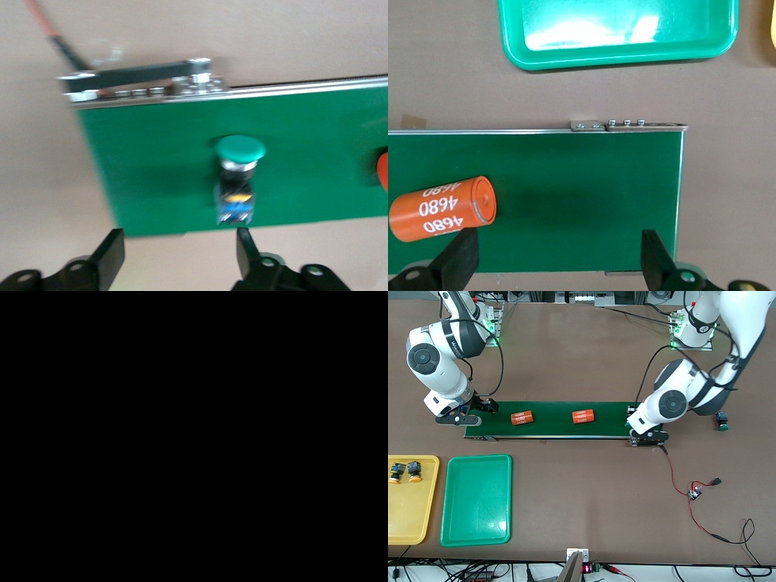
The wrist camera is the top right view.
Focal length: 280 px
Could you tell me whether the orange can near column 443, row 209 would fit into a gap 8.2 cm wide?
Yes

